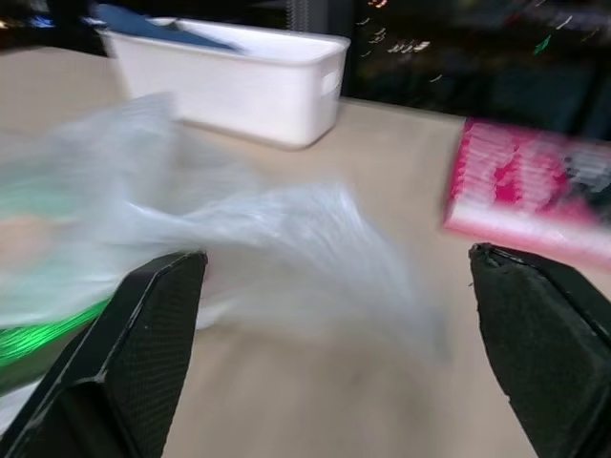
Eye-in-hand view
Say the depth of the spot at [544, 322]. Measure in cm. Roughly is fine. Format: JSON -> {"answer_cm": 7}
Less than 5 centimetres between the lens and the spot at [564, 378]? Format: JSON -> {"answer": false}
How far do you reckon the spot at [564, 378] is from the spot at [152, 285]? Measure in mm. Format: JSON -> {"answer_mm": 75}
